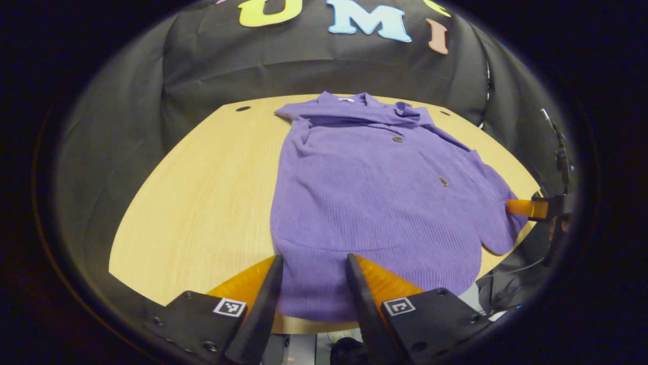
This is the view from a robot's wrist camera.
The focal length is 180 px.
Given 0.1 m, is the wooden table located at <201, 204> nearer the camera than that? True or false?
False.
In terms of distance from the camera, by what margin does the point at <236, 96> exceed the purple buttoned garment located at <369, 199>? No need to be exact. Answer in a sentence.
The camera's distance to the point at <236, 96> is greater than its distance to the purple buttoned garment located at <369, 199> by 0.49 m.
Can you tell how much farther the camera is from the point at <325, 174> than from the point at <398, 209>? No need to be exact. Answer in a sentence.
How much farther the point at <325, 174> is than the point at <398, 209> from the camera: 0.04 m.
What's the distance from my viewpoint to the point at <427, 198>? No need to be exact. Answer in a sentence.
The point at <427, 198> has a depth from the camera of 0.20 m.
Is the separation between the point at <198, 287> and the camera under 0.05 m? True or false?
False.
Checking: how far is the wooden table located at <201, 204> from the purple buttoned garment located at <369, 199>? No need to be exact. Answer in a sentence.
The estimated distance from the purple buttoned garment located at <369, 199> to the wooden table located at <201, 204> is 0.22 m.
